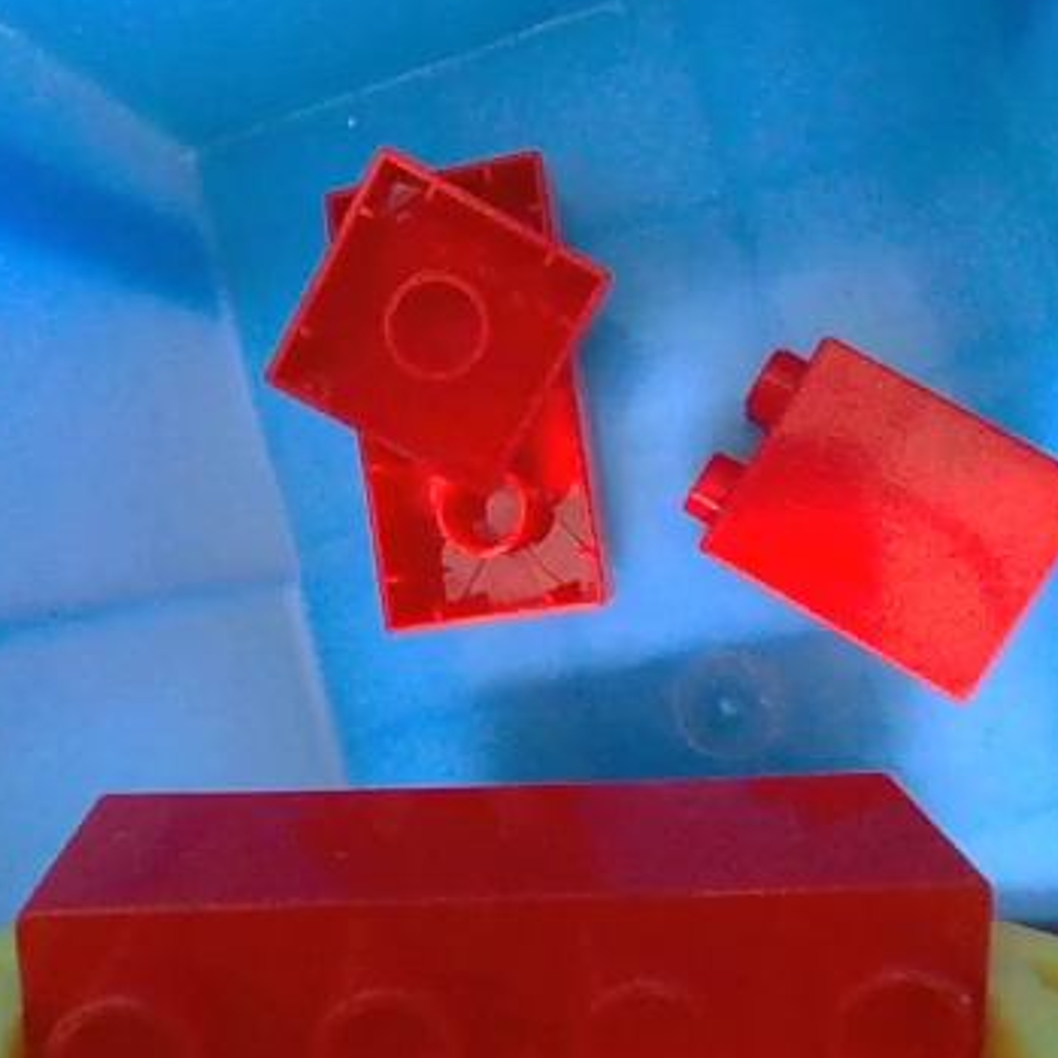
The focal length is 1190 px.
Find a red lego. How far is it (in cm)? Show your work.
Location: (665, 1017)
Edges: (25, 1018), (980, 1018)
Span in pixels = 980 − 25 = 955 px
Physical span ≈ 6.0 cm
Distance from the camera = focal length × physical span / span in pixels = 1190 × 6.0 / 955 = 7.5 cm
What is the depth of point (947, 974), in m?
0.07
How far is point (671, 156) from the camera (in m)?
0.18
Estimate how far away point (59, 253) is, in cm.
14.8
